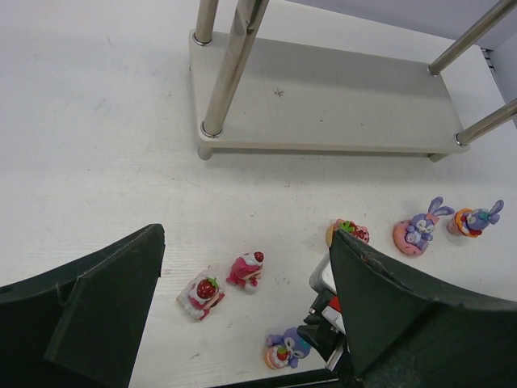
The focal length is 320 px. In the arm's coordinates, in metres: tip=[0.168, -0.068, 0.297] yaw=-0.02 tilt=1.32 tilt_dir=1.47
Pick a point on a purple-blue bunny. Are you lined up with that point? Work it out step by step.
Purple-blue bunny: pixel (299, 349)
Going straight down, the gripper lands at: (189, 293)
Gap right in the picture ≈ 0.133 m
Gap up in the picture ≈ -0.056 m
Picture right, in the arm's axes = (cos(yaw), sin(yaw)) = (cos(-0.02), sin(-0.02)) = (1.000, -0.020)
Picture up, in the arm's axes = (-sin(yaw), cos(yaw)) = (0.020, 1.000)
Move = gap right × picture right + gap up × picture up = 0.133 × (1.000, -0.020) + (-0.056) × (0.020, 1.000) = (0.132, -0.059) m
Target = tip + move = (0.168, -0.068) + (0.132, -0.059) = (0.300, -0.127) m
Length of the move = √(0.132² + (-0.059)²) = 0.145 m
Lined up (within 0.02 m)? 0.145 ≥ 0.02, so no
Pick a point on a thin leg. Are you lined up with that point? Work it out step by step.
Thin leg: pixel (243, 22)
Going straight down, the gripper lands at: (189, 293)
Gap right in the picture ≈ 0.003 m
Gap up in the picture ≈ 0.199 m
Picture right, in the arm's axes = (cos(yaw), sin(yaw)) = (cos(-0.02), sin(-0.02)) = (1.000, -0.020)
Picture up, in the arm's axes = (-sin(yaw), cos(yaw)) = (0.020, 1.000)
Move = gap right × picture right + gap up × picture up = 0.003 × (1.000, -0.020) + 0.199 × (0.020, 1.000) = (0.007, 0.199) m
Target = tip + move = (0.168, -0.068) + (0.007, 0.199) = (0.175, 0.131) m
Length of the move = √(0.007² + 0.199²) = 0.199 m
Lined up (within 0.02 m)? 0.199 ≥ 0.02, so no
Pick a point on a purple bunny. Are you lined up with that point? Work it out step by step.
Purple bunny: pixel (421, 226)
Going straight down, the gripper lands at: (189, 293)
Gap right in the picture ≈ 0.353 m
Gap up in the picture ≈ 0.121 m
Picture right, in the arm's axes = (cos(yaw), sin(yaw)) = (cos(-0.02), sin(-0.02)) = (1.000, -0.020)
Picture up, in the arm's axes = (-sin(yaw), cos(yaw)) = (0.020, 1.000)
Move = gap right × picture right + gap up × picture up = 0.353 × (1.000, -0.020) + 0.121 × (0.020, 1.000) = (0.355, 0.114) m
Target = tip + move = (0.168, -0.068) + (0.355, 0.114) = (0.523, 0.046) m
Length of the move = √(0.355² + 0.114²) = 0.373 m
Lined up (within 0.02 m)? 0.373 ≥ 0.02, so no
